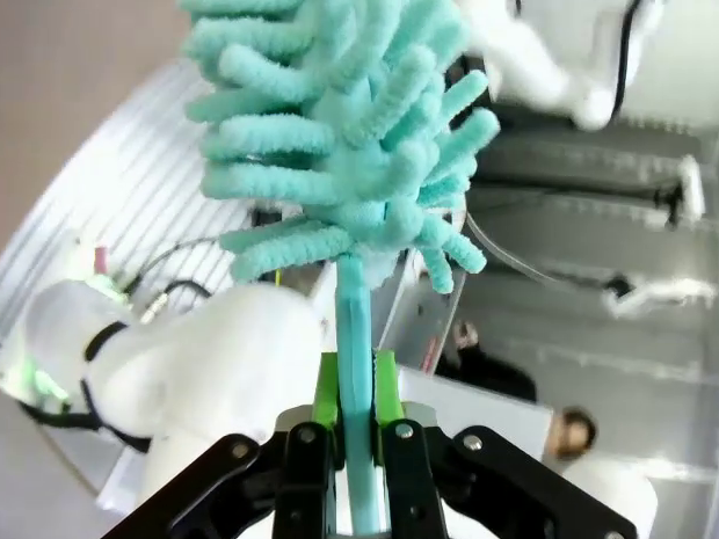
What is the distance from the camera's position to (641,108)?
3.105m

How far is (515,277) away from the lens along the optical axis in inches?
110.25

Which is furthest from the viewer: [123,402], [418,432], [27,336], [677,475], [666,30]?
[666,30]

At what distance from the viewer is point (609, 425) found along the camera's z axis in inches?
82.04

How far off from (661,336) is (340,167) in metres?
2.887

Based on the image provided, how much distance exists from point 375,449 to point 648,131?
4.152 metres

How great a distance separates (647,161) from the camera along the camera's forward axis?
2.897 meters

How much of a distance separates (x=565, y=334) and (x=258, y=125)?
9.023ft

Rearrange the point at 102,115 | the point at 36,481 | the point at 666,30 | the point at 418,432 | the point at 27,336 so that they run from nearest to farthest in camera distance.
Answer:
1. the point at 418,432
2. the point at 102,115
3. the point at 27,336
4. the point at 36,481
5. the point at 666,30

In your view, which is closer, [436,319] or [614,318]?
[436,319]

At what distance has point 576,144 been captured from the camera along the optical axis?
10.544 feet

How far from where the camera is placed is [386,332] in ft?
3.453

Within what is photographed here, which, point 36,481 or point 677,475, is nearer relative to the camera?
point 36,481

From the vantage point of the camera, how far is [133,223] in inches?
21.93

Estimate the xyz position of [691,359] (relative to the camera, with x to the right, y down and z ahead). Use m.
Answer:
(2.121, 0.569, 2.048)

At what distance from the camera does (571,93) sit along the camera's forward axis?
2.522 ft

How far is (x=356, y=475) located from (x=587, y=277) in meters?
2.880

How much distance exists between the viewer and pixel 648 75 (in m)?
2.802

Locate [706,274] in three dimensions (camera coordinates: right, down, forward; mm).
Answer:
(2420, 23, 2224)

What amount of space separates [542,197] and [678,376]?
168.2 centimetres

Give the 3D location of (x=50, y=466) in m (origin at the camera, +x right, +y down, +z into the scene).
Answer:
(-1.008, 0.638, 0.996)

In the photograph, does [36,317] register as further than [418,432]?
Yes

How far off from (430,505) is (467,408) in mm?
561
